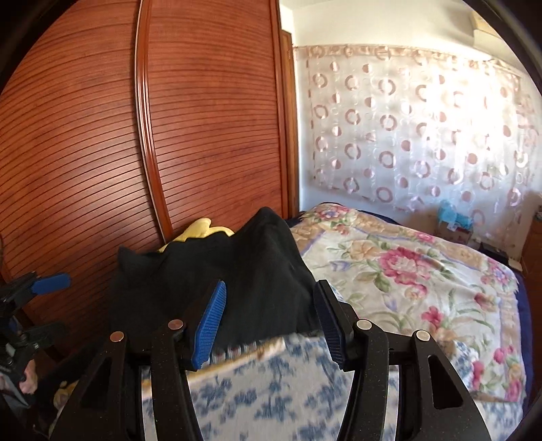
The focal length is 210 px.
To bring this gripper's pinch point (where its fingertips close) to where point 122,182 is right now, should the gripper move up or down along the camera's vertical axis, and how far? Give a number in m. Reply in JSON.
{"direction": "up", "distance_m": 0.189}

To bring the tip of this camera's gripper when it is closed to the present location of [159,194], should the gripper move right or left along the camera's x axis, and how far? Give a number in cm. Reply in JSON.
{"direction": "left", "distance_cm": 35.7}

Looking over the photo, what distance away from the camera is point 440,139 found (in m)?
1.099

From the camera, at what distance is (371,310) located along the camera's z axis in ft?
1.916

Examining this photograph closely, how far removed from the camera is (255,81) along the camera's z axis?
756 mm

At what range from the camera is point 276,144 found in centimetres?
98.9

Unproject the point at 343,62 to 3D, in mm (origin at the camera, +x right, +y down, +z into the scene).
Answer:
(644, -1483, 1308)

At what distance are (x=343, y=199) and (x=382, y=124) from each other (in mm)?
814

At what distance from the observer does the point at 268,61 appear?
2.467 feet

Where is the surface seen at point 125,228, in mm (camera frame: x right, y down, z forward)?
(-462, -13, 565)

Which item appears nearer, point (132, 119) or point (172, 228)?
point (132, 119)

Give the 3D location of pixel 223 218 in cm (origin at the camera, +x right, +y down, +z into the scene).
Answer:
(-19.1, -5.7, 86.3)

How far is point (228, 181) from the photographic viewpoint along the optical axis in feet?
2.717

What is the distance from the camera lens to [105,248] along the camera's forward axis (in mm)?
517

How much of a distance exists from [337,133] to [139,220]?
172.0cm

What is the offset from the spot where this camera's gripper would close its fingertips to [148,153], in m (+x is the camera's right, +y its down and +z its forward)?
(-0.369, -0.277, 0.407)

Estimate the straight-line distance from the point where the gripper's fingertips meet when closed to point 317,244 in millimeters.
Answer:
792

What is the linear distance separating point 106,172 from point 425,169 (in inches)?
76.20

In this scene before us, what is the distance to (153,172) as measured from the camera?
57.2 centimetres

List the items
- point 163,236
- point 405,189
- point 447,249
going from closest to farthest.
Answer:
1. point 163,236
2. point 447,249
3. point 405,189

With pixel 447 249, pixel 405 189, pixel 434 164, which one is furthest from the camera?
pixel 405 189

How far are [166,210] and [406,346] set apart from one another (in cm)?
72.3

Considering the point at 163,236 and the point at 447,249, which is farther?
the point at 447,249

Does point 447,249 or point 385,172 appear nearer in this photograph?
point 447,249

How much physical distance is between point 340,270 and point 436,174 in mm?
1294

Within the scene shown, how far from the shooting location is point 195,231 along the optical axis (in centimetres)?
63.4

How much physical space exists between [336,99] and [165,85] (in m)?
1.565
